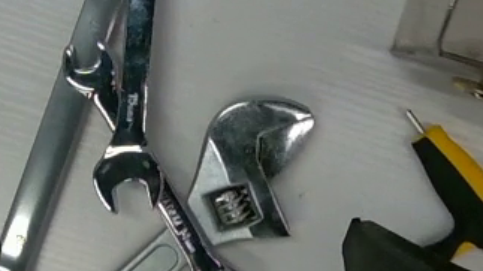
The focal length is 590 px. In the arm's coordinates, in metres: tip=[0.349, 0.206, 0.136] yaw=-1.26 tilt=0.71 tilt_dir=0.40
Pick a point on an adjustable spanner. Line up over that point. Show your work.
Adjustable spanner: at (247, 168)
Spot straight below the gripper: (193, 153)
Error right in the image ≈ 0.025 m
Error up in the image ≈ -0.005 m
Image right, in the arm's axes = (cos(yaw), sin(yaw)) = (cos(-1.26), sin(-1.26)) = (0.306, -0.952)
Image up, in the arm's axes = (-sin(yaw), cos(yaw)) = (0.952, 0.306)
Move = error right * image right + error up * image up = 0.025 * (0.306, -0.952) + (-0.005) * (0.952, 0.306) = (0.003, -0.025) m
Target = tip + move = (0.349, 0.206) + (0.003, -0.025) = (0.352, 0.181) m
Length of the move = sqrt(0.003^2 + (-0.025)^2) = 0.025 m
Already lined up (within 0.02 m)? 0.025 >= 0.02, so no
